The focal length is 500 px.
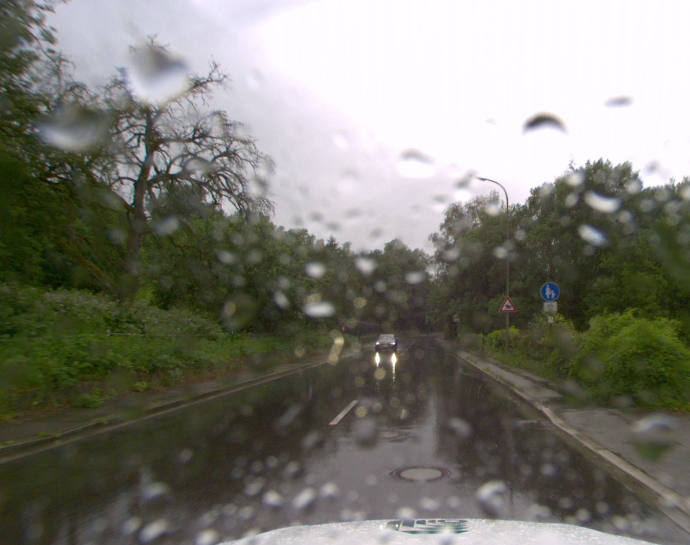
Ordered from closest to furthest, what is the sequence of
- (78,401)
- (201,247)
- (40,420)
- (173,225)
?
1. (40,420)
2. (78,401)
3. (173,225)
4. (201,247)

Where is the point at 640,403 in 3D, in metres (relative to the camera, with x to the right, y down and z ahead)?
(5.42, 2.34, 8.20)

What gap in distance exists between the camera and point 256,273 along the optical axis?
2607 centimetres

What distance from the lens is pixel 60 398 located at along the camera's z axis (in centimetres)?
1032

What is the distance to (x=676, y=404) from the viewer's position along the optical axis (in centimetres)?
759

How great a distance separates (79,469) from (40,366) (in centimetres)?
223

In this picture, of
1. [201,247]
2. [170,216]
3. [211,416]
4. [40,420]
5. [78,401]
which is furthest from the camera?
[201,247]

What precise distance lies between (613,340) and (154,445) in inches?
468

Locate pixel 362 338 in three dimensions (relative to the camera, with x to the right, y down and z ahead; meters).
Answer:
(2.48, 7.93, 60.01)

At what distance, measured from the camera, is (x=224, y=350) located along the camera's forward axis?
1906cm

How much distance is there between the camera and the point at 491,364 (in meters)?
21.2

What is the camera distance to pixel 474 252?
140 ft

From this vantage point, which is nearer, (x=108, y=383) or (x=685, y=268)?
(x=108, y=383)

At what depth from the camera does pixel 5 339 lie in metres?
10.7

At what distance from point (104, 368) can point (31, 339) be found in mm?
1447

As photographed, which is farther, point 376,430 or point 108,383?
point 108,383

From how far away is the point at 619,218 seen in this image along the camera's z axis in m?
33.7

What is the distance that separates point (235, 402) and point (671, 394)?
15023mm

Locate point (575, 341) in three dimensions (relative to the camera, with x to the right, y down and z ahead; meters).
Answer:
(6.01, 1.75, 12.05)

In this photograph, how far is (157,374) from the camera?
13883mm

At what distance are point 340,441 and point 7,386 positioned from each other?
584 cm

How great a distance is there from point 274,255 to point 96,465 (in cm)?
1600

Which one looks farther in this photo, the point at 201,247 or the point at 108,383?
the point at 201,247
